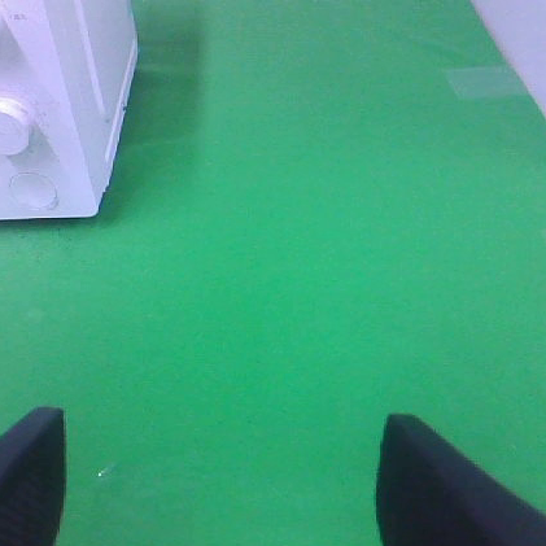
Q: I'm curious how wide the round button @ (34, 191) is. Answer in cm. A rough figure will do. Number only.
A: 3
